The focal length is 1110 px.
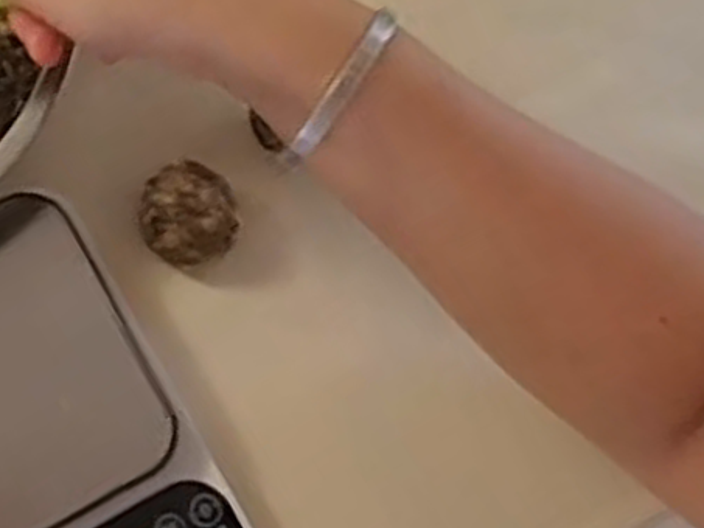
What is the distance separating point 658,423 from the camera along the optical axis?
390mm

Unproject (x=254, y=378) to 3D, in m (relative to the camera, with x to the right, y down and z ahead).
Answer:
(-0.040, 0.046, 0.451)

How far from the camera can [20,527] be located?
398mm

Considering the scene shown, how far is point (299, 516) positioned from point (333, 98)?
0.587ft

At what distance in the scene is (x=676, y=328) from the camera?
0.374m

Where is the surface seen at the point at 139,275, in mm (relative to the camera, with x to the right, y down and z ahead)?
(-87, 5, 446)

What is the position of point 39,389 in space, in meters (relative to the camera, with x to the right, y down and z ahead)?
(-0.116, 0.047, 0.404)

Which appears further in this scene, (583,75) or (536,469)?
(583,75)

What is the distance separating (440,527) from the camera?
0.442 meters

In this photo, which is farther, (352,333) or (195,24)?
(352,333)

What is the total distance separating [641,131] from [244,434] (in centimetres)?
21.3

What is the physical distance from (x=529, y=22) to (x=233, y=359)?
0.199 m

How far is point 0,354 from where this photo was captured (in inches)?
15.82

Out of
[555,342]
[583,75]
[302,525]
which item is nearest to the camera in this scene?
[555,342]

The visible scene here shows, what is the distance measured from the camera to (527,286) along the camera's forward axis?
37.8 centimetres

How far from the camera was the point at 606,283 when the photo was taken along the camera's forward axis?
37.2 centimetres

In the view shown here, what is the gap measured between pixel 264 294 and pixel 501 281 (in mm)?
114

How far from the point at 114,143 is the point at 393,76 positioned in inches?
6.14

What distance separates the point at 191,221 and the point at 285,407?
8.6 cm

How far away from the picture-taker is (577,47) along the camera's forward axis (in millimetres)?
500

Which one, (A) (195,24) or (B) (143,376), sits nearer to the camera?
(A) (195,24)

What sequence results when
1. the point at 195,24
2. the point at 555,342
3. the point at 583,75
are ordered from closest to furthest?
the point at 195,24, the point at 555,342, the point at 583,75

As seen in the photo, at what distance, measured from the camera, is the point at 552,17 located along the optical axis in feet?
1.651
